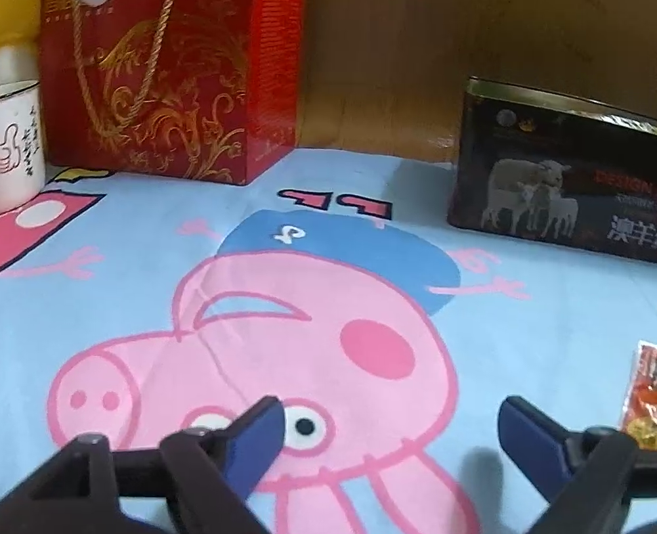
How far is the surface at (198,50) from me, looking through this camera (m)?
0.306 m
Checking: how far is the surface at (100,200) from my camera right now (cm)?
31.5 cm
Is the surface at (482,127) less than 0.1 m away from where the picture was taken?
No
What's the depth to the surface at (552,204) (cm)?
27.2 cm
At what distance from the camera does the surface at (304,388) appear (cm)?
17.5 cm
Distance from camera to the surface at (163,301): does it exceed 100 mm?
Yes
